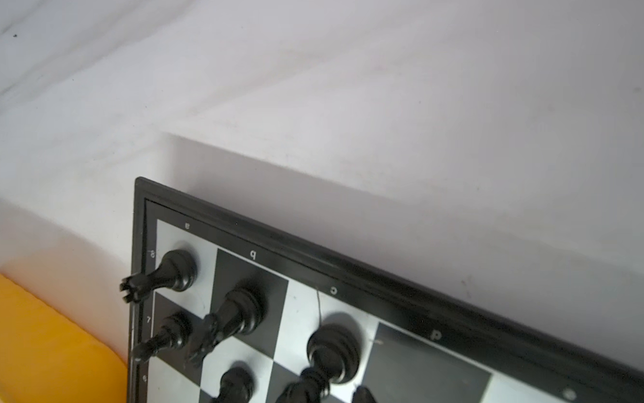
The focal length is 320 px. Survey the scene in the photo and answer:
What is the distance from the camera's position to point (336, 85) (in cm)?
12.8

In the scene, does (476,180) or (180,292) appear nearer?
(476,180)

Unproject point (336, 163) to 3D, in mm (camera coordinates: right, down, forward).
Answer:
(5, -14, 131)

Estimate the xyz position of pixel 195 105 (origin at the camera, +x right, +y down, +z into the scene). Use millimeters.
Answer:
(-62, -43, 155)

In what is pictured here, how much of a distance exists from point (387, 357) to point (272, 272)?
5.0 cm

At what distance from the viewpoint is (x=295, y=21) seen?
131 mm

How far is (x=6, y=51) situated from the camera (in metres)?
0.212

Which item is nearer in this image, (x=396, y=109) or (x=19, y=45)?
(x=396, y=109)

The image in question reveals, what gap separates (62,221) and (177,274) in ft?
0.473

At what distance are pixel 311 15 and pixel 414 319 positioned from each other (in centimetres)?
11.0

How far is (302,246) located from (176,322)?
0.255 ft

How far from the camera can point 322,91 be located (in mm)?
130

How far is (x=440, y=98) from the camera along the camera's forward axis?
11.5cm

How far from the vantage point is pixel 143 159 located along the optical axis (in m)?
0.174

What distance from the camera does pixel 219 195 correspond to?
6.13 inches

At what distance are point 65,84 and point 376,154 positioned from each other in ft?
0.645

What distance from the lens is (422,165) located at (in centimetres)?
11.9

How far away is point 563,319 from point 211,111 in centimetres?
15.6

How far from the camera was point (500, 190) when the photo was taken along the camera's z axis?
0.111 meters

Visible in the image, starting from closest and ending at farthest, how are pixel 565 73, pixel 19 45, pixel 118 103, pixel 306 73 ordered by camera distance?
1. pixel 565 73
2. pixel 306 73
3. pixel 118 103
4. pixel 19 45

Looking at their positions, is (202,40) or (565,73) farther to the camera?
(202,40)

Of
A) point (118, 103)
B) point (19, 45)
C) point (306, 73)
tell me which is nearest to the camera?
point (306, 73)

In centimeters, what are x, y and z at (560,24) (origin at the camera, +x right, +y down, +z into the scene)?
(6.8, -4.7, 10.1)
